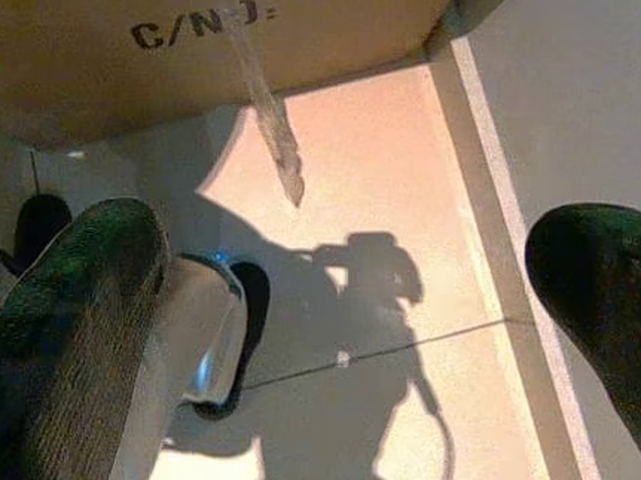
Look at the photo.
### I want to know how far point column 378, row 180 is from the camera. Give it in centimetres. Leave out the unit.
71.1

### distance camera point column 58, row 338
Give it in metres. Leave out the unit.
0.066

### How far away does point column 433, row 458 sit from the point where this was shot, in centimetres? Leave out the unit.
69.5

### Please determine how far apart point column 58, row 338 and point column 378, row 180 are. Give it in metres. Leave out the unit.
0.657

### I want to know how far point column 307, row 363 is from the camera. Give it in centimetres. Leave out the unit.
70.0

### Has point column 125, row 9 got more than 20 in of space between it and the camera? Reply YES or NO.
NO

